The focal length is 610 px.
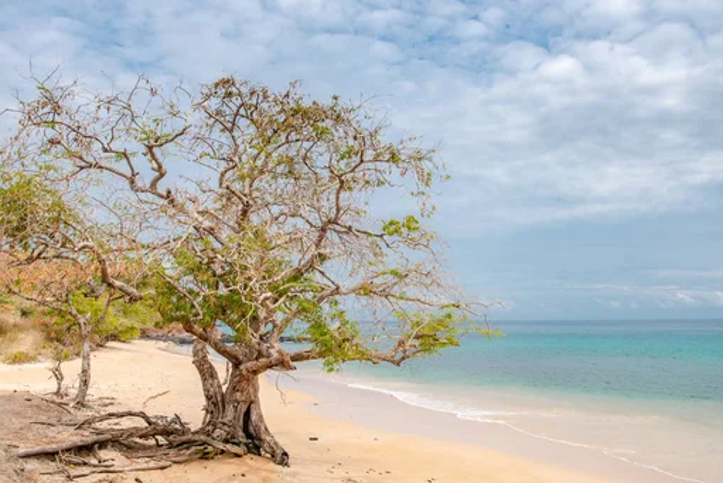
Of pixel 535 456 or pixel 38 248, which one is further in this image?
pixel 535 456

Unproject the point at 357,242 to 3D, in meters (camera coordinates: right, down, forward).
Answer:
(-0.07, 0.02, 9.43)

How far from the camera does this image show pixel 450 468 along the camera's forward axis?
417 inches

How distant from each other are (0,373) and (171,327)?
12.4 metres

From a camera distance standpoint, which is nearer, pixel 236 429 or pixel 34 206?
pixel 34 206

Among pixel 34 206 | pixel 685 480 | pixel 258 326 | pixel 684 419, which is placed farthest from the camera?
pixel 684 419

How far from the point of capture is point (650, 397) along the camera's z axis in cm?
2225

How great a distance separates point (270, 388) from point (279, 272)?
14731 millimetres

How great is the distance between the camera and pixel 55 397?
1245 cm

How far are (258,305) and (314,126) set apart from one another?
300 centimetres

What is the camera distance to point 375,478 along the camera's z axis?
949cm

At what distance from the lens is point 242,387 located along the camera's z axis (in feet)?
30.3

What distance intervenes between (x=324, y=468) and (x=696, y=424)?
461 inches

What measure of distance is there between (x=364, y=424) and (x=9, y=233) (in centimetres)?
982

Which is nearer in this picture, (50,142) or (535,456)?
(50,142)

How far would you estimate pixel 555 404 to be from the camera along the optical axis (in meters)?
19.8

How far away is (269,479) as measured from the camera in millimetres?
8291

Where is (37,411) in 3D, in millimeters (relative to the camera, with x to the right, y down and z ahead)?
(-5316, 2783, 10103)

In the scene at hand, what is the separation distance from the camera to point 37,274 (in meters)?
9.05

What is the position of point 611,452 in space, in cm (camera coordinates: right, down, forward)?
(512, 431, 1270)

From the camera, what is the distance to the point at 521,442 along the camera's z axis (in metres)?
13.5

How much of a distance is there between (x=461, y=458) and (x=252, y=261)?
6.05 m

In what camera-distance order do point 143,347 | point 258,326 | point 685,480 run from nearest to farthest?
point 258,326, point 685,480, point 143,347
